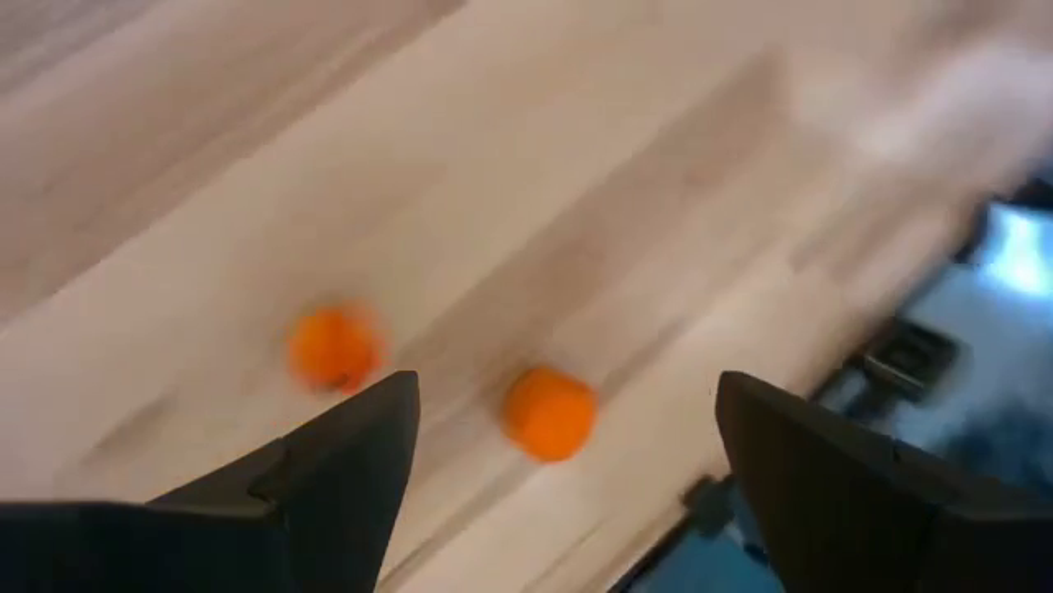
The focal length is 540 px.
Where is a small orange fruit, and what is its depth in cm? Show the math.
Location: (550, 404)
Edge pixels: (508, 395), (588, 435)
Size in the image = sqrt((588 - 508)**2 + (435 - 395)**2) = 89 px
Real size ~ 3.9 cm
Depth = focal length * real size / size in the image = 540 * 3.9 / 89 = 23.7 cm
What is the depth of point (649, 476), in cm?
31.8
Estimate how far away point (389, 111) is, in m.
0.18
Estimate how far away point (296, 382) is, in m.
0.20
